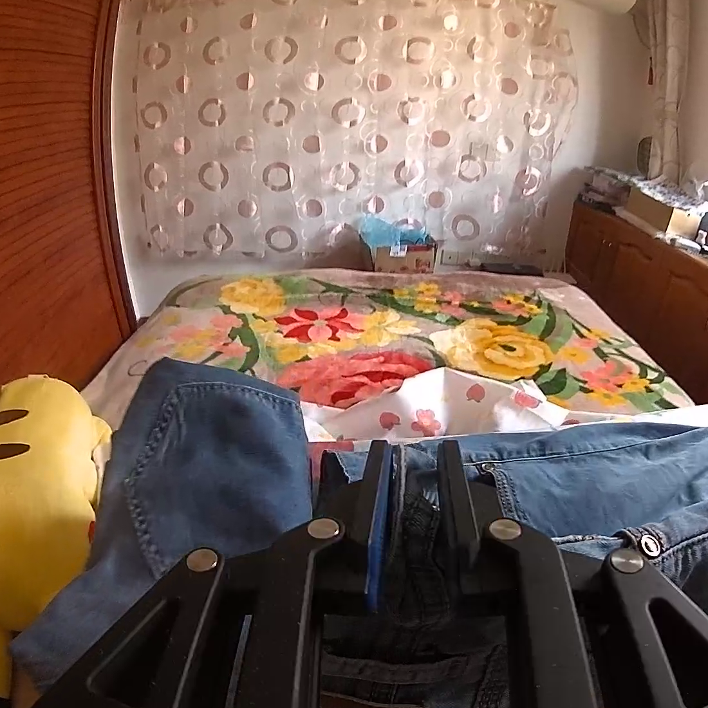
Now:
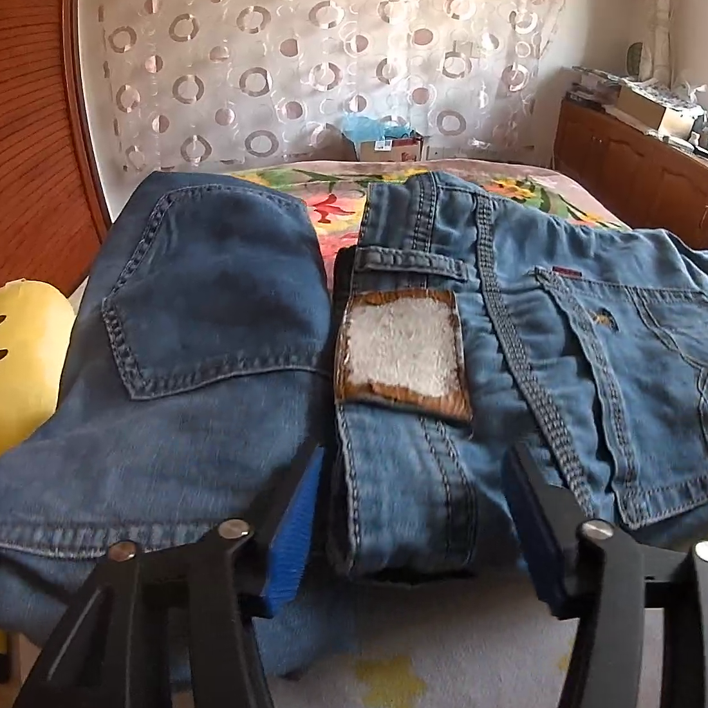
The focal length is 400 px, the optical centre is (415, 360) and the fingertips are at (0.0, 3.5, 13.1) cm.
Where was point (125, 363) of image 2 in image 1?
[149, 551]
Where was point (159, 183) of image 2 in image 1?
[170, 371]
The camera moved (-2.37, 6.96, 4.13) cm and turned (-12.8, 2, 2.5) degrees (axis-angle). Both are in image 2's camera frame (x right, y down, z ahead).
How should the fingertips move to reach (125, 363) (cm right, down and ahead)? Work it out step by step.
Same point in image 1: (149, 551)
Lens distortion: too large to triangulate
Estimated depth ~ 13.9 cm
Right of the camera ~ -12.5 cm
Down from the camera ~ 0.2 cm
Offset = (right, down, depth) - fingertips = (-12.5, 0.2, 13.9) - (0.0, 3.5, 13.1) = (-12.5, -3.3, 0.8) cm
Would closing now pinch that exact spot? no
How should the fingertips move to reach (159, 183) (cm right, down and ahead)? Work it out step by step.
Same point in image 1: (170, 371)
Lens distortion: too large to triangulate
Estimated depth ~ 19.4 cm
Right of the camera ~ -16.0 cm
Down from the camera ~ -11.0 cm
Offset = (right, down, depth) - fingertips = (-16.0, -11.0, 19.4) - (0.0, 3.5, 13.1) = (-16.0, -14.5, 6.3) cm
Would closing now pinch that exact spot? no
